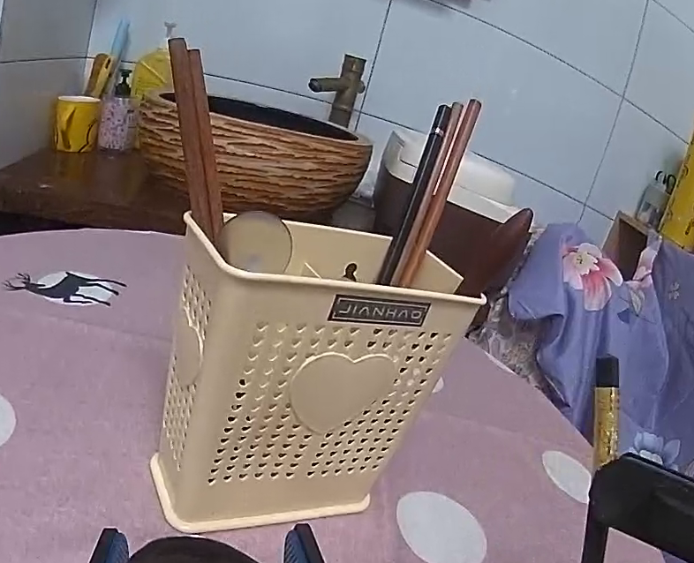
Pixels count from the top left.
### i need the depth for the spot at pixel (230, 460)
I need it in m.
Somewhere near 0.25 m.

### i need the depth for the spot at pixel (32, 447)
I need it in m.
Somewhere near 0.27 m.

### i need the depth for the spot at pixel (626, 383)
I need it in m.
Somewhere near 0.84 m.

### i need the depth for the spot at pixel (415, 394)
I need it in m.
Somewhere near 0.28 m.

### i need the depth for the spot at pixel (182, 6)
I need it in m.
Somewhere near 1.01 m.

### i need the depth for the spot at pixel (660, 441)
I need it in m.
Somewhere near 0.89 m.

